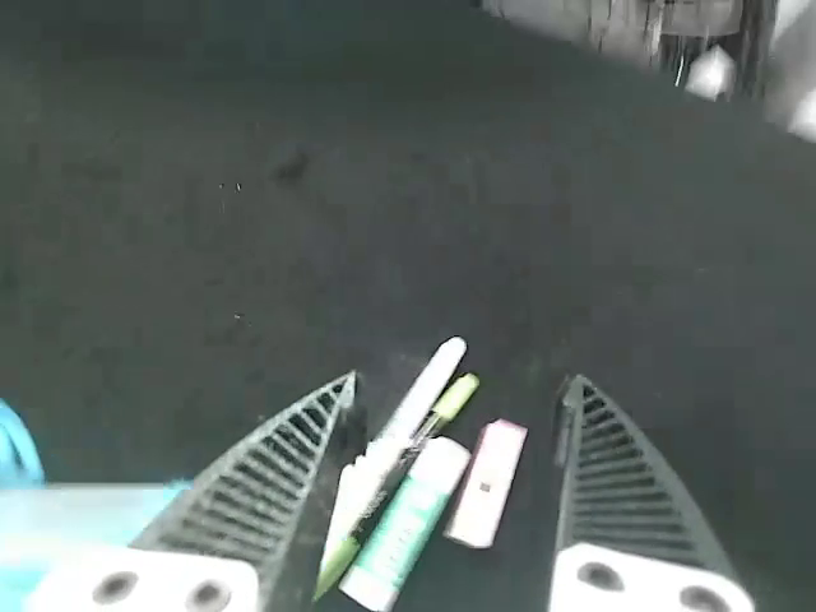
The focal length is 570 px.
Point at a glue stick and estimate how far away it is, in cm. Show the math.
Location: (411, 519)
Edges: (386, 509), (428, 535)
Size in the image = sqrt((428 - 386)**2 + (535 - 509)**2) = 49 px
True size ~ 2.4 cm
Distance from the camera = focal length * true size / size in the image = 570 * 2.4 / 49 = 27.9 cm
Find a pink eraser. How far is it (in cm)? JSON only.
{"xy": [488, 482], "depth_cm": 29.3}
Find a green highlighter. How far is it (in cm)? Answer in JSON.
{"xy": [454, 397], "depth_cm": 30.3}
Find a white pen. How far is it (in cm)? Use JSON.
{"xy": [423, 389], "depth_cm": 30.3}
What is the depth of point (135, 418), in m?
0.288
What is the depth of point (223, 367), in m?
0.302
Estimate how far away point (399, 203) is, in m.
0.347
